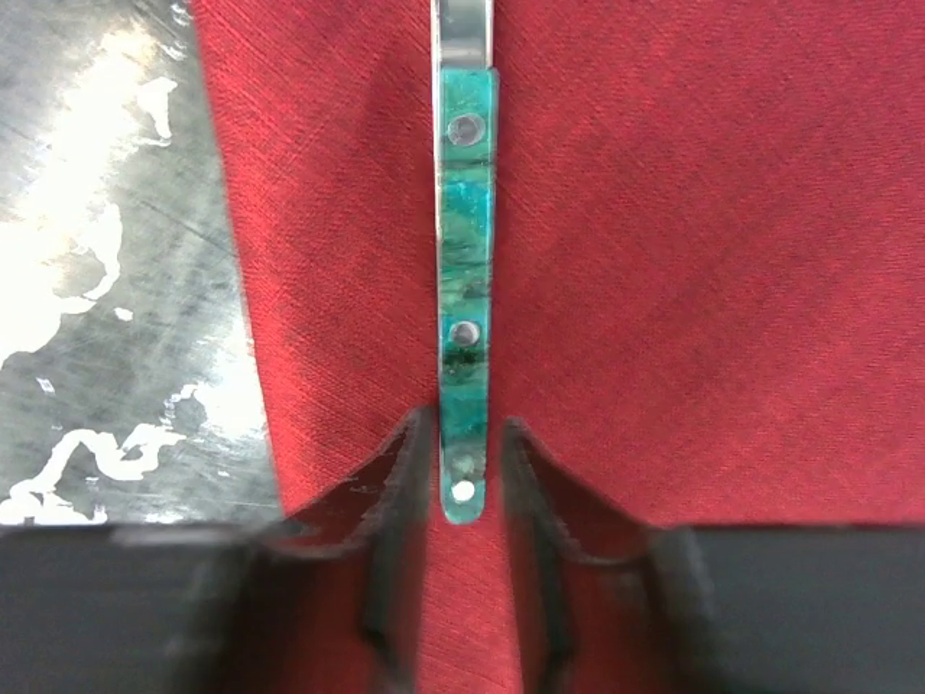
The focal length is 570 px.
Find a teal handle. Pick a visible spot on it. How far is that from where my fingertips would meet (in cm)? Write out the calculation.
Where the fingertips would meet: pixel (461, 427), depth ~ 14.9 cm
Teal handle: pixel (467, 100), depth ~ 11.7 cm
Ahead = object depth - fingertip depth = 11.7 - 14.9 = -3.2 cm
Right of the fingertips ~ 0.2 cm
Down from the fingertips ~ -7.2 cm
Distance = sqrt(ahead**2 + right**2 + down**2) = sqrt((-3.2)**2 + 0.2**2 + (-7.2)**2) = 7.9 cm
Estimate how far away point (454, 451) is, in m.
0.150
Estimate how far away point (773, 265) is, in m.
0.149
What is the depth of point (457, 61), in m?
0.115
